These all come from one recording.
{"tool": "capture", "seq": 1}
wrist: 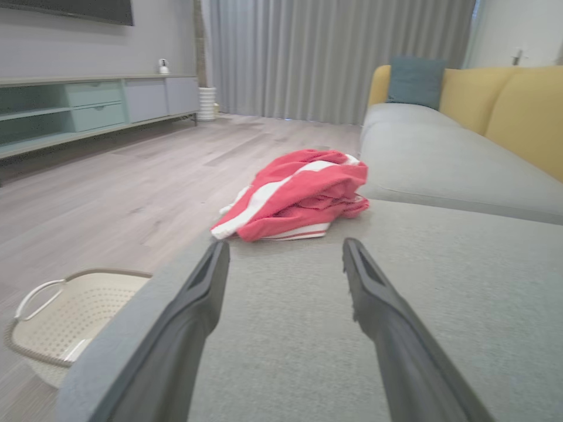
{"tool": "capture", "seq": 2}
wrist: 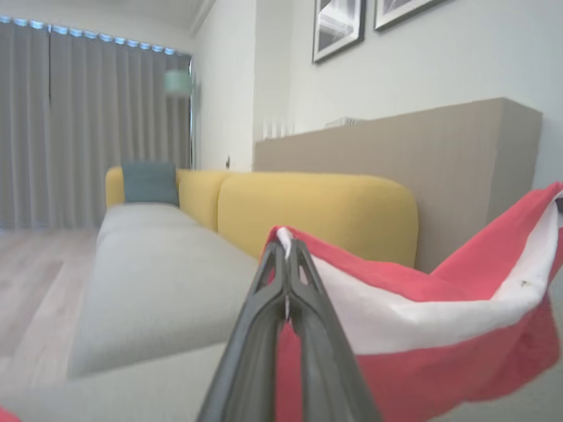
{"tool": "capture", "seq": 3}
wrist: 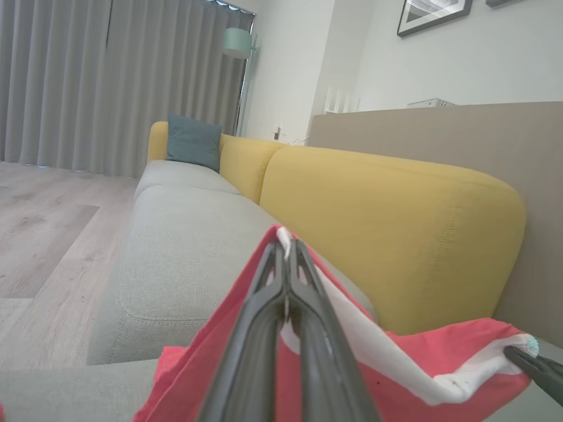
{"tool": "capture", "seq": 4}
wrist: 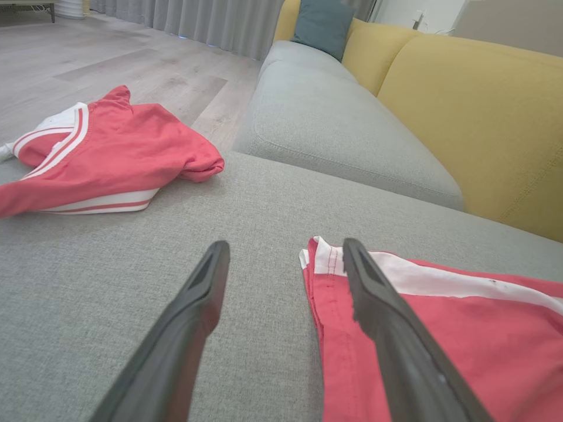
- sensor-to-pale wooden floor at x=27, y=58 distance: 5ft
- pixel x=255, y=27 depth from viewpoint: 11ft
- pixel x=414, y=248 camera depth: 1ft
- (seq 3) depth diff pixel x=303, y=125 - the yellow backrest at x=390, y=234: 4ft
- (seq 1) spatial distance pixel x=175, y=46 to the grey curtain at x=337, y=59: 6ft
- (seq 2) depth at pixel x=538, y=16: 3ft
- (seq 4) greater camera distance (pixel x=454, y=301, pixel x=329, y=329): pixel x=454, y=301
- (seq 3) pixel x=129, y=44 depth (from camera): 10ft
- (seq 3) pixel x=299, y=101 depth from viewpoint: 7ft
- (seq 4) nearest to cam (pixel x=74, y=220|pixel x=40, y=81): pixel x=74, y=220
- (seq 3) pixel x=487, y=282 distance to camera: 2ft
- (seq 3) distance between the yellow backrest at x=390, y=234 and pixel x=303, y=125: 5ft
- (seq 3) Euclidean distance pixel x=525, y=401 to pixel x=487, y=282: 1ft
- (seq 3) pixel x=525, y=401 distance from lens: 1ft
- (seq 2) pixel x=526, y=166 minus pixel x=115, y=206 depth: -5ft
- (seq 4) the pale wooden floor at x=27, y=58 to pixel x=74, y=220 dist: 6ft
